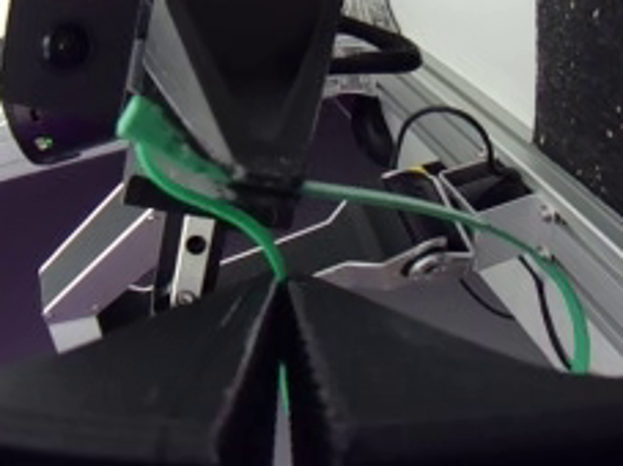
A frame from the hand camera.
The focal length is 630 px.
Input: What's the straight distance from the point at [498, 12] over to the point at [418, 352], in millimeters? Number only.
Output: 496
Input: What's the straight distance from the point at [481, 89] over to the point at [23, 141], in millimeters? Number only.
Output: 453
Input: What's the straight distance from the point at [166, 61] over to the point at [610, 445], in millimeters? Number only.
Output: 121
Input: depth of the point at [166, 61]
Measure in millimeters. Number only.
Output: 134
Input: What is the depth value of the point at [418, 352], in millimeters? Number only.
Output: 67
